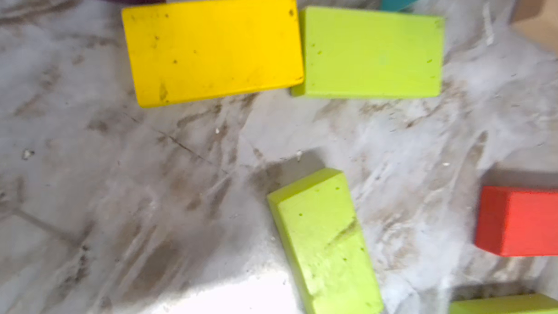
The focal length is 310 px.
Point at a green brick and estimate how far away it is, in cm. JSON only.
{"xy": [312, 207], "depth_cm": 11.9}
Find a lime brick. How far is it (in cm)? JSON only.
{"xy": [373, 54], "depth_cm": 11.8}
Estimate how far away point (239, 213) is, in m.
0.128
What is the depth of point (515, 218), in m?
0.142
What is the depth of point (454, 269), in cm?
15.6
